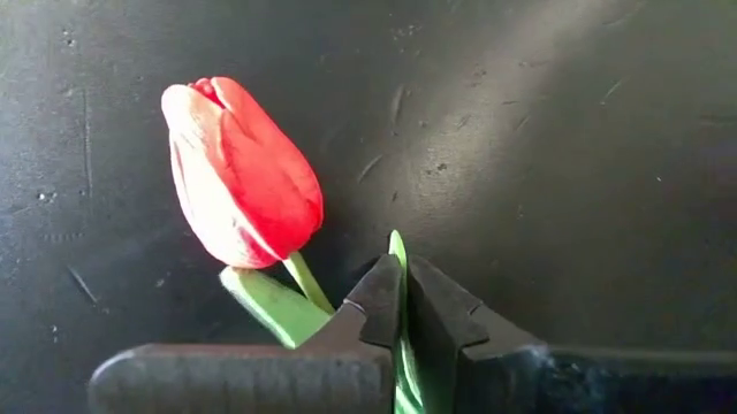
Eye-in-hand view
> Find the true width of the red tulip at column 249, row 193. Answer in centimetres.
3.0cm
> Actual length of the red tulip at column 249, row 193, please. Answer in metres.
0.047m
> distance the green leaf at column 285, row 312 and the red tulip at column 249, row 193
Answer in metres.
0.033m
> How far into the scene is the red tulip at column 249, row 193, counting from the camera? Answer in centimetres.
8.5cm
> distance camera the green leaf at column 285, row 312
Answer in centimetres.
9.6cm
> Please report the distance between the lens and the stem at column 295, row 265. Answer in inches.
3.9in
